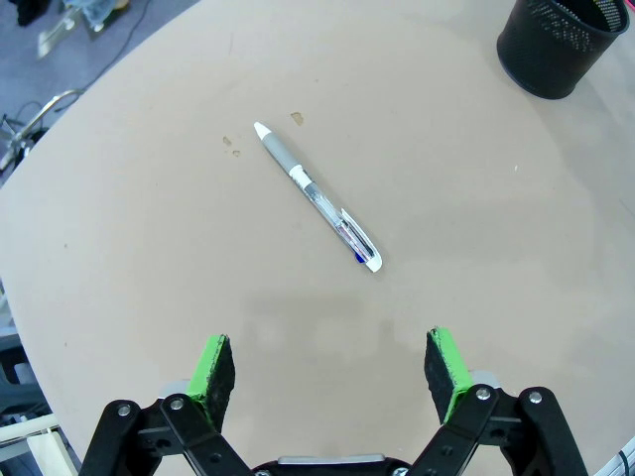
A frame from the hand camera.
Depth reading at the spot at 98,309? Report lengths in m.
Approximately 0.272 m.

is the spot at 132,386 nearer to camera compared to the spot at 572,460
No.

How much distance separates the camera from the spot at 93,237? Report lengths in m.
Approximately 0.280 m.

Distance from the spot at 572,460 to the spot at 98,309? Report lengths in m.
Approximately 0.330 m.

